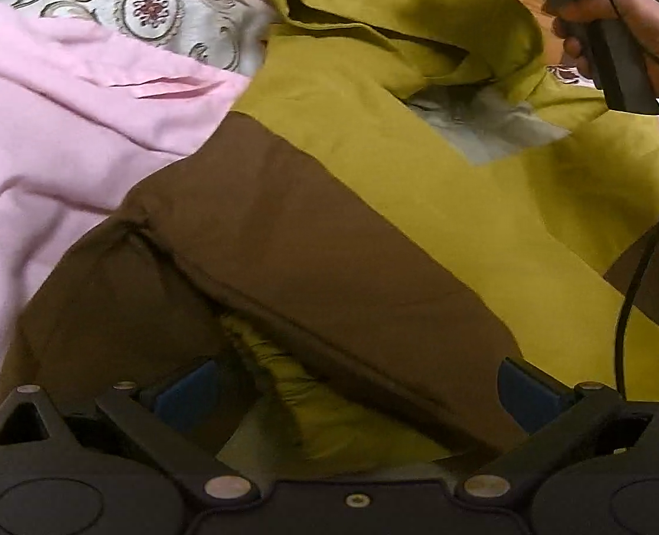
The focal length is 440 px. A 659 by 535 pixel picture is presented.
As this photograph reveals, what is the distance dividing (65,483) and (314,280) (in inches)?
6.58

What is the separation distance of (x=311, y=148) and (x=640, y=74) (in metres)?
0.235

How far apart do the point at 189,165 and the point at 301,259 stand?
8.2cm

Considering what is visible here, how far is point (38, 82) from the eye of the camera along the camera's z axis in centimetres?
19.5

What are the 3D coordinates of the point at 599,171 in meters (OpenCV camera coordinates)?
(0.232, -0.083, 0.326)

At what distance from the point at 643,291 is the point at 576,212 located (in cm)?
8.7

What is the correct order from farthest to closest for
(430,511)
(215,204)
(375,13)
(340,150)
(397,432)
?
(375,13), (340,150), (215,204), (397,432), (430,511)

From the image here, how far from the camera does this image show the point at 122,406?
0.085 meters

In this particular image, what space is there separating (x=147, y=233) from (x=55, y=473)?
151 millimetres

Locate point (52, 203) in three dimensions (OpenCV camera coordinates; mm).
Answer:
(-143, -31, 193)

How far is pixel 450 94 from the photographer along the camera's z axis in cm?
39.2

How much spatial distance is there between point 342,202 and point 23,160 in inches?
7.09

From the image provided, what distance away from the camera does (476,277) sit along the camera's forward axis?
0.783 feet

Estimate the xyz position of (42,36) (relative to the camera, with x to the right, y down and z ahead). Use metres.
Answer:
(-0.192, -0.149, 0.216)

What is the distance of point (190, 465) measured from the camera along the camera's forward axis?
67 millimetres

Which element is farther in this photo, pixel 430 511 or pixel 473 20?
pixel 473 20

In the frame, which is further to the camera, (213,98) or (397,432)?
(213,98)

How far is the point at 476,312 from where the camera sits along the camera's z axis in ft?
0.722

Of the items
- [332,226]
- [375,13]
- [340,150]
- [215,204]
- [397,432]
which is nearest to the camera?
[397,432]

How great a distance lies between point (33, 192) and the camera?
18.0 cm

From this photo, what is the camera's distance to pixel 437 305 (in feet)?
0.719

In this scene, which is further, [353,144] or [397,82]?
[397,82]

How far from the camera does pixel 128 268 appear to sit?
192 mm
